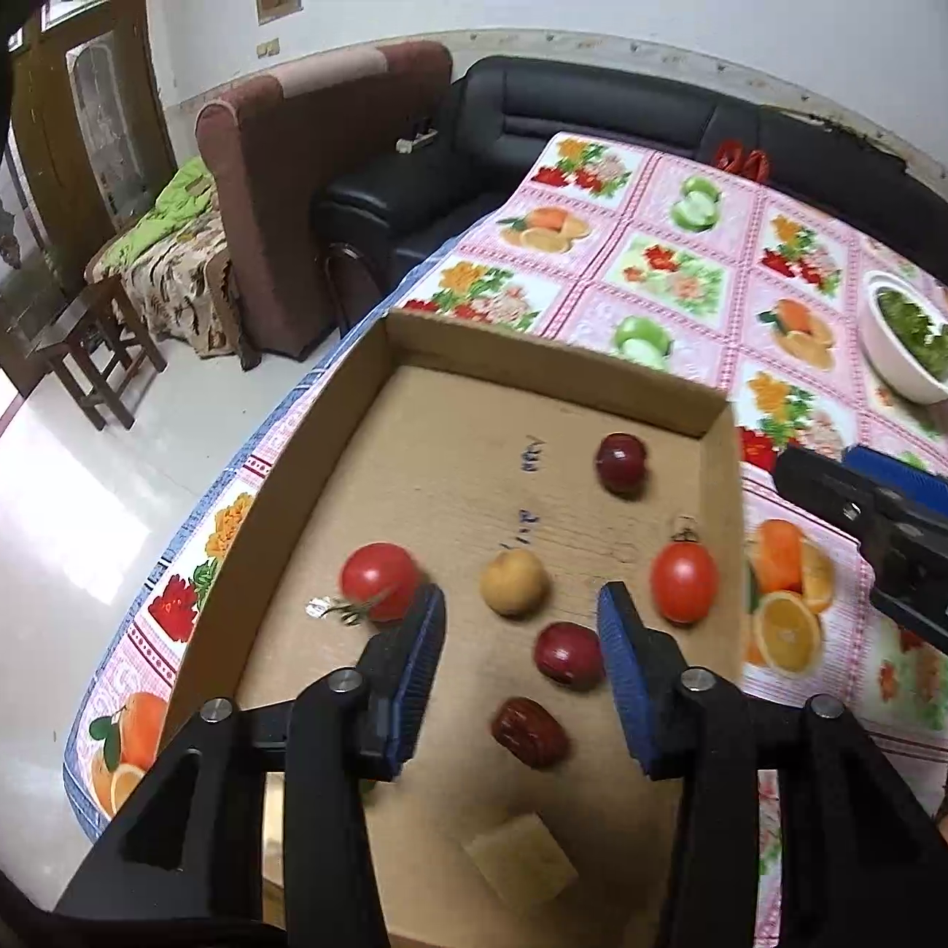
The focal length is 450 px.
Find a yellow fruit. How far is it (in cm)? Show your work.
Location: (514, 580)
Endpoints: (490, 609), (540, 559)
Span in pixels = sqrt((540 - 490)^2 + (609 - 559)^2) = 71 px
Physical span ≈ 2.9 cm
Distance = focal length * physical span / span in pixels = 450 * 2.9 / 71 = 18.4 cm
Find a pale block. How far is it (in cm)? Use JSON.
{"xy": [525, 861], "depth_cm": 11.4}
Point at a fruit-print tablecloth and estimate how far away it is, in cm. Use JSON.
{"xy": [689, 219], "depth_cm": 36.8}
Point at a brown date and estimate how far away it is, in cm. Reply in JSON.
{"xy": [529, 731], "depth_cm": 14.6}
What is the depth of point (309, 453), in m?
0.201
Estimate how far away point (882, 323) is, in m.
0.263
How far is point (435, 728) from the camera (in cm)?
15.9
